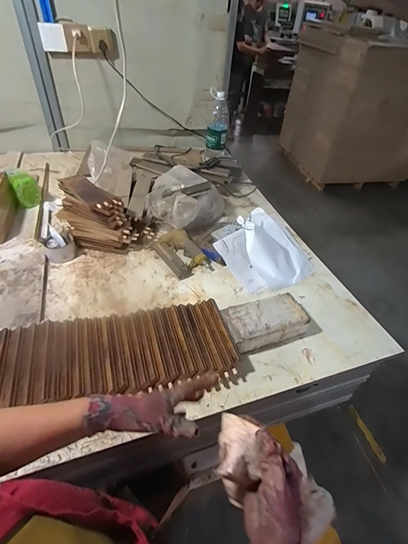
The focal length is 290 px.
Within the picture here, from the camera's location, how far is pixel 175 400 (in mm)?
441

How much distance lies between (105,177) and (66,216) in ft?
1.19

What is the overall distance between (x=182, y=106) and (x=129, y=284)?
108.6cm

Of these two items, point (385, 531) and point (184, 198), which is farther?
point (385, 531)

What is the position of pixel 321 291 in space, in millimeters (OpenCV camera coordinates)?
(361, 57, 886)

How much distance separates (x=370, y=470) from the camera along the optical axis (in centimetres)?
131.0

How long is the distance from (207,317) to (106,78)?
126.3 centimetres

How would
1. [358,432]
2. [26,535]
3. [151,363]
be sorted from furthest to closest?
[358,432], [151,363], [26,535]

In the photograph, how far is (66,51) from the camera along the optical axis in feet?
3.92

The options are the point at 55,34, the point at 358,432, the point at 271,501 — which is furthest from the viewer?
the point at 358,432

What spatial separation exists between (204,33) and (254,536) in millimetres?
1690

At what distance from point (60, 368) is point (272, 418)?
0.58m

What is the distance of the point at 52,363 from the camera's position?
2.016ft

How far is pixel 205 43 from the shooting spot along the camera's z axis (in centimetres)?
132.2

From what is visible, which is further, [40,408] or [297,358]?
[297,358]

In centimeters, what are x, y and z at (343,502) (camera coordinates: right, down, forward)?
(61.0, 100.3, 130.6)

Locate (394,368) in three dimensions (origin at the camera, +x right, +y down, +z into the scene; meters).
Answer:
(1.167, 0.585, 1.776)

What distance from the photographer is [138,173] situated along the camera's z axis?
122.1 cm

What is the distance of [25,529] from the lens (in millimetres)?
236

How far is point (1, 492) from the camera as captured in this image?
25.7 centimetres

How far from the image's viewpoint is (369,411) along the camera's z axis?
5.101 ft

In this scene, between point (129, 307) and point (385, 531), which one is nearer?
point (129, 307)

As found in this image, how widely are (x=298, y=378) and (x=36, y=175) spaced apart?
1340 mm
